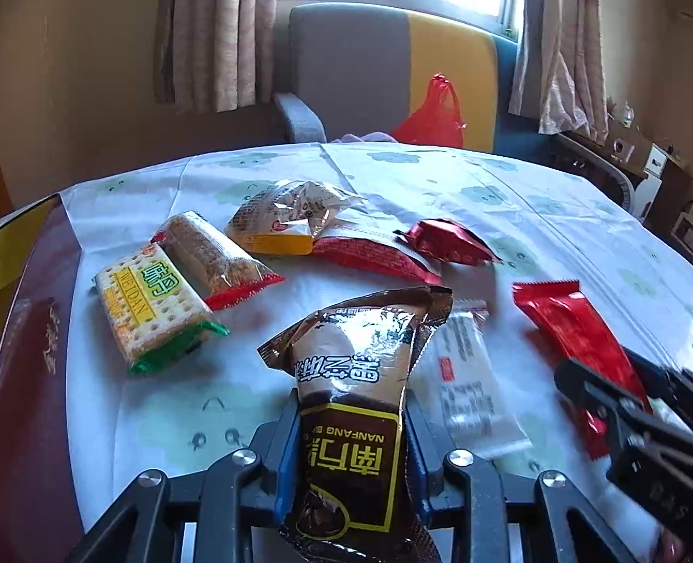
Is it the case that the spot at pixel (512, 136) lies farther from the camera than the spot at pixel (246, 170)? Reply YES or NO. YES
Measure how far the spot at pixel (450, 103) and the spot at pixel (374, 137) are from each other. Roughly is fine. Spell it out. twenty centimetres
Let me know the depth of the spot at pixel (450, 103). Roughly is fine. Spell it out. sixty-two centimetres
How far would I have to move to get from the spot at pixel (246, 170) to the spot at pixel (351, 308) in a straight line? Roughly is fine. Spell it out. twenty-five centimetres
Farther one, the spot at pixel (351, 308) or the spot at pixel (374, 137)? the spot at pixel (374, 137)
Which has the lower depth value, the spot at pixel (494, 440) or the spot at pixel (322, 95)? the spot at pixel (494, 440)
